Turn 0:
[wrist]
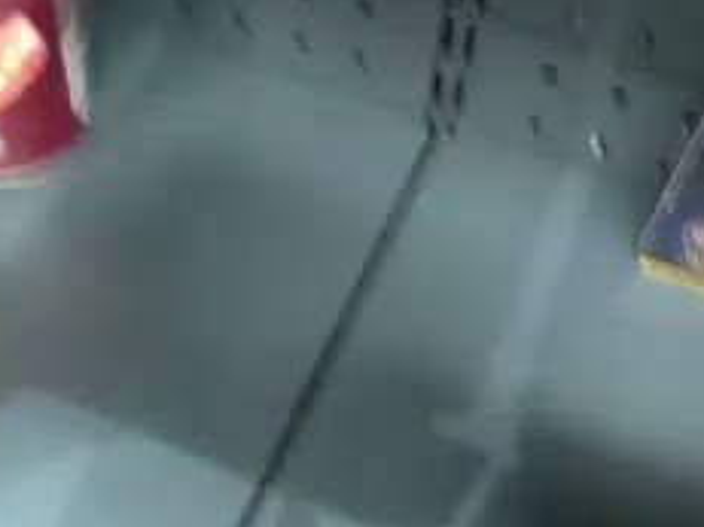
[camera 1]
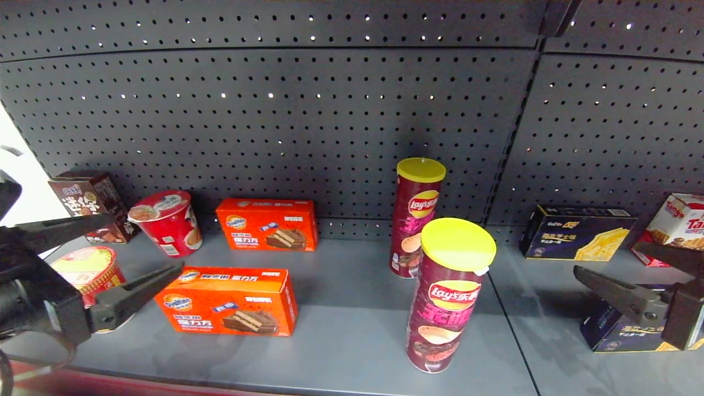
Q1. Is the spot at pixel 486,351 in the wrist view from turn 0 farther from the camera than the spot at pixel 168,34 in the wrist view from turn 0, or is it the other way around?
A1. spot at pixel 168,34 in the wrist view from turn 0

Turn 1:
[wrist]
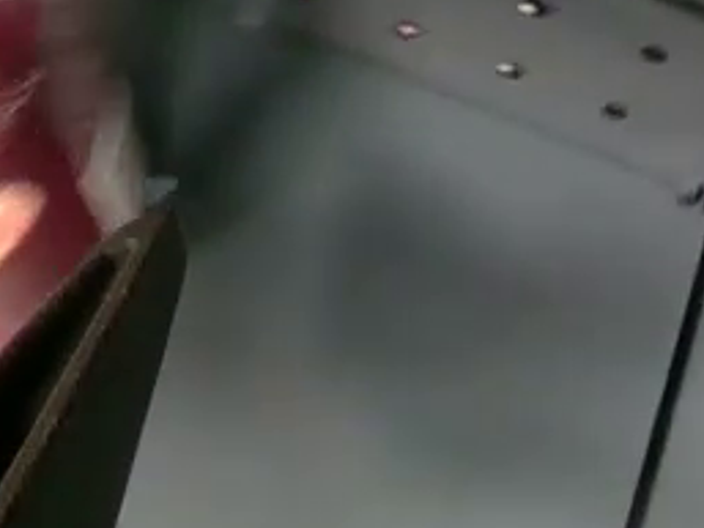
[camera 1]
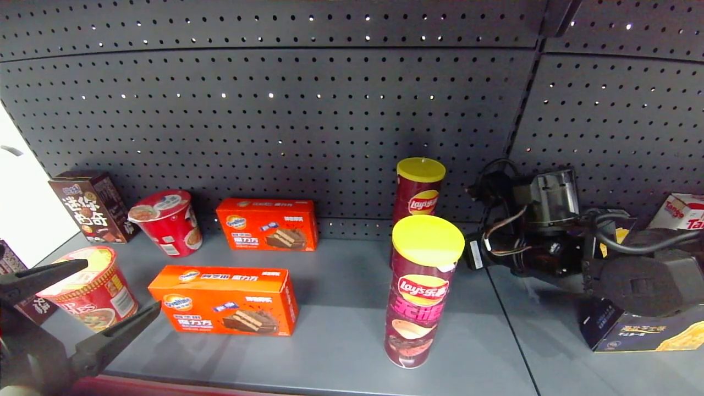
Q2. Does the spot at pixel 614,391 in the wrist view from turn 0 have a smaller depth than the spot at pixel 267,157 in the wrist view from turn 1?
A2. no

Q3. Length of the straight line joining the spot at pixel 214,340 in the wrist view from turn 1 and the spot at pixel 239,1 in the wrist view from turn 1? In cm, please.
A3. 7.5

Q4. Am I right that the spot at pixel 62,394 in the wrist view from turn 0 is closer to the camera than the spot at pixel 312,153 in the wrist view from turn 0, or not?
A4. yes

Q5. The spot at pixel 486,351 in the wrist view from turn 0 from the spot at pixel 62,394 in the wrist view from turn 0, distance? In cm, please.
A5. 13.8

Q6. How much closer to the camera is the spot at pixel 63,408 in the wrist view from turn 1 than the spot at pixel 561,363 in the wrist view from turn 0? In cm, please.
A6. 23.8

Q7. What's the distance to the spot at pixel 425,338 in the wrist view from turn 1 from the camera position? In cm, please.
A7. 19.6

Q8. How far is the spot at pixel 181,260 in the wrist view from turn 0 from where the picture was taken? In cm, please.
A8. 34.4

